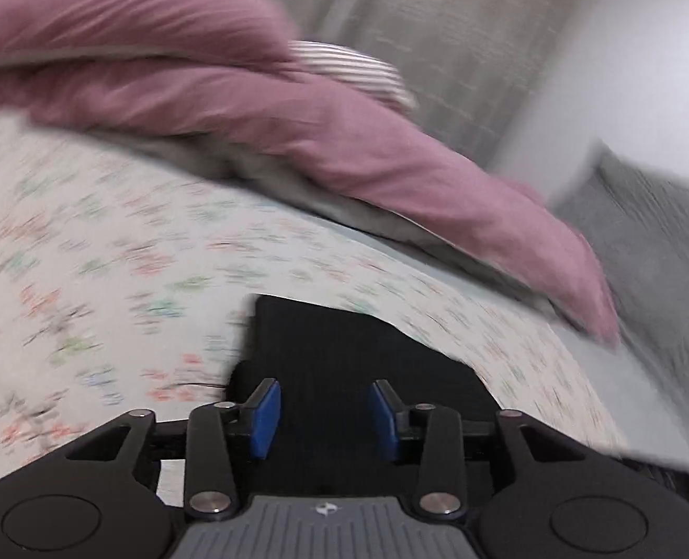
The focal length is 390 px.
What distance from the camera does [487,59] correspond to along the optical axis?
1.989m

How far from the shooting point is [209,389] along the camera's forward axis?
242 millimetres

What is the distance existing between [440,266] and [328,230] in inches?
9.23

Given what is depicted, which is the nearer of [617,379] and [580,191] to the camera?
[617,379]

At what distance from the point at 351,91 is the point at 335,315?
18.46 inches

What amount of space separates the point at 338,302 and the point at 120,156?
379 millimetres

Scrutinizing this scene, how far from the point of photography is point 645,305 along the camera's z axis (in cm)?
96.8

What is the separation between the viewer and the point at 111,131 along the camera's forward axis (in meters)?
0.481

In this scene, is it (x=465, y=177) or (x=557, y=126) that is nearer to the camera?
(x=465, y=177)

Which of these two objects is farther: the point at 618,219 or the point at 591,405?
the point at 618,219

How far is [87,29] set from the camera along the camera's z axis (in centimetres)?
39.0

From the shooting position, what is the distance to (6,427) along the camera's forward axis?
0.139 m

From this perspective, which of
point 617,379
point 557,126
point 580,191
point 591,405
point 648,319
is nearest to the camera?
point 591,405

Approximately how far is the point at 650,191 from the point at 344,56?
1192mm

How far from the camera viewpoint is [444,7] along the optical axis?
1816 mm

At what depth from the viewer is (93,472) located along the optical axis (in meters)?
0.058

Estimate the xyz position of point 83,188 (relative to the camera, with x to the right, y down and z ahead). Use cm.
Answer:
(-29.4, -10.9, 36.3)

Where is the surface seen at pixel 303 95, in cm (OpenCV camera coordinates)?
(-6.1, -28.4, 55.1)

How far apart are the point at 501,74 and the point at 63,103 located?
2351 millimetres

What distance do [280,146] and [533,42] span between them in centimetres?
232.2

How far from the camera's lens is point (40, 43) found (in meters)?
0.363

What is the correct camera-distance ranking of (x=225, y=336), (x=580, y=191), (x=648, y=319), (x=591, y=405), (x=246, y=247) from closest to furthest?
1. (x=225, y=336)
2. (x=246, y=247)
3. (x=591, y=405)
4. (x=648, y=319)
5. (x=580, y=191)

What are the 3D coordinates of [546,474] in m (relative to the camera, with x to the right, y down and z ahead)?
(0.041, 0.038, 0.063)
